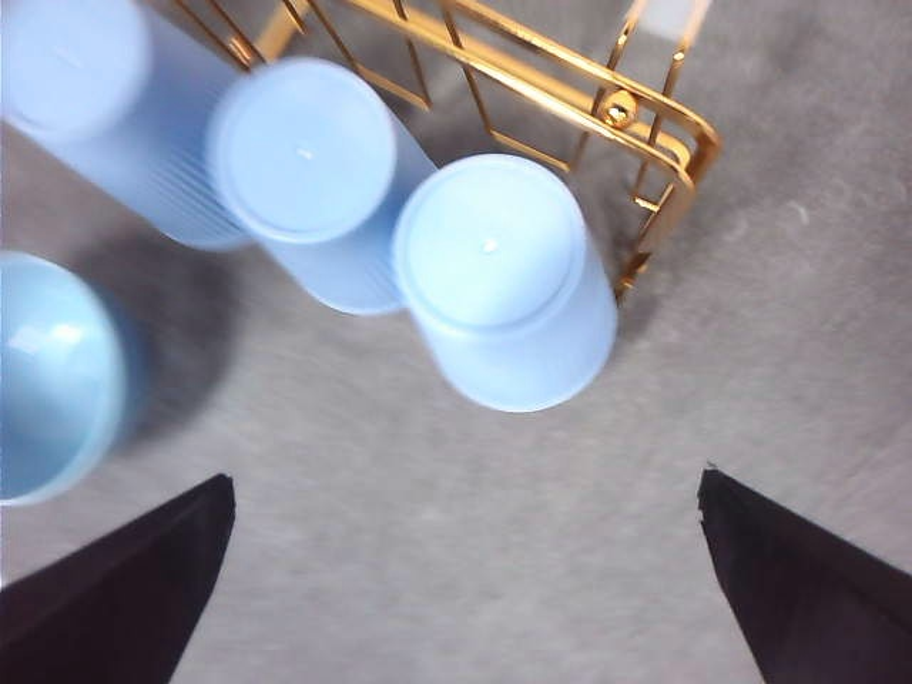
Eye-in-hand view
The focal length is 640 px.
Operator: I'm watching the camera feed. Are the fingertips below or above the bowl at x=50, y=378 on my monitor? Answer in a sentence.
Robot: In the image, the fingertips are below the bowl at x=50, y=378.
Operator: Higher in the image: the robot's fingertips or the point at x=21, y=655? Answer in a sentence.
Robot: The robot's fingertips are higher in the image.
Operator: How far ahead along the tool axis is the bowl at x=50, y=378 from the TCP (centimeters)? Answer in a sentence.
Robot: Along the gripper's pointing direction, the bowl at x=50, y=378 lies ahead of the fingertips by 22.1 centimeters.
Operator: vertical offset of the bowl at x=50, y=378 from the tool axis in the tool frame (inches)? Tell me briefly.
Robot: Move the gripper 3.0 inches down.
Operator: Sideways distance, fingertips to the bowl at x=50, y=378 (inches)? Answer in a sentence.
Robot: The off-center distance of the bowl at x=50, y=378 from the gripper centerline is 9.1 inches left.
